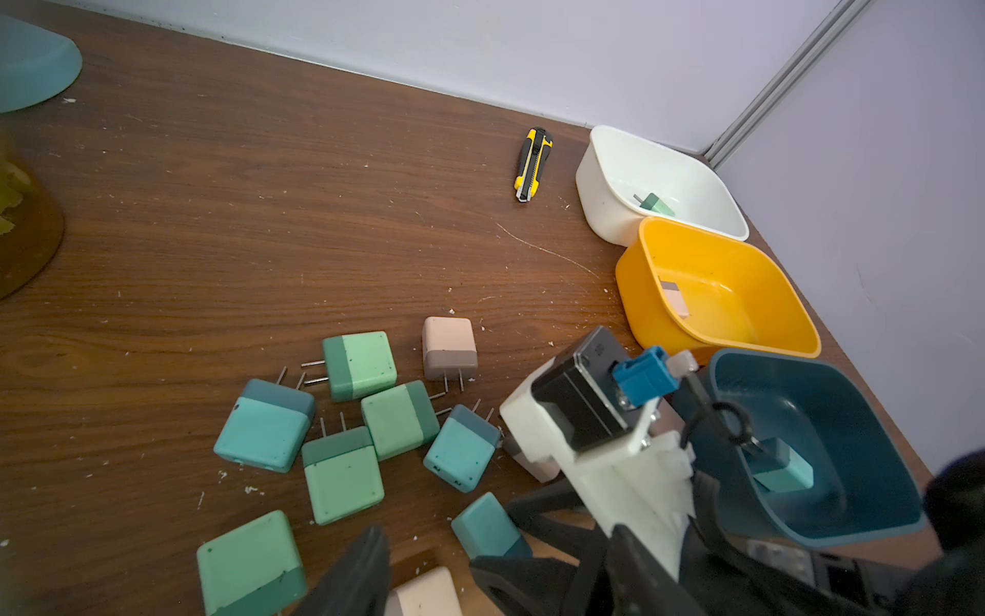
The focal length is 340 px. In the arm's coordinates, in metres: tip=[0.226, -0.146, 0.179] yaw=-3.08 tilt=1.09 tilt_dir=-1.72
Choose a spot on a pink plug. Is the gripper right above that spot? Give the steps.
Pink plug: at (427, 592)
Spot straight below the gripper: (401, 560)
Error right in the picture: about 0.012 m
Error up in the picture: about -0.016 m
Picture right, in the arm's axes = (cos(yaw), sin(yaw)) = (cos(-3.08), sin(-3.08)) = (-0.998, -0.062)
Picture up, in the arm's axes = (-sin(yaw), cos(yaw)) = (0.062, -0.998)
Move = error right * picture right + error up * picture up = 0.012 * (-0.998, -0.062) + (-0.016) * (0.062, -0.998) = (-0.013, 0.015) m
Goal = tip + move = (0.226, -0.146) + (-0.013, 0.015) = (0.213, -0.131) m
Length of the move = sqrt((-0.013)^2 + 0.015^2) = 0.01985 m
Lined up (within 0.02 m)? 0.01985 < 0.02, so yes
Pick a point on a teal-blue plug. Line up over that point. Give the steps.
Teal-blue plug: at (487, 524)
Spot straight below the gripper: (401, 560)
Error right in the picture: about 0.044 m
Error up in the picture: about 0.017 m
Picture right, in the arm's axes = (cos(yaw), sin(yaw)) = (cos(-3.08), sin(-3.08)) = (-0.998, -0.062)
Picture up, in the arm's axes = (-sin(yaw), cos(yaw)) = (0.062, -0.998)
Move = error right * picture right + error up * picture up = 0.044 * (-0.998, -0.062) + 0.017 * (0.062, -0.998) = (-0.043, -0.020) m
Goal = tip + move = (0.226, -0.146) + (-0.043, -0.020) = (0.183, -0.166) m
Length of the move = sqrt((-0.043)^2 + (-0.020)^2) = 0.047 m
Lined up before the move (within 0.02 m)? 0.047 >= 0.02, so no
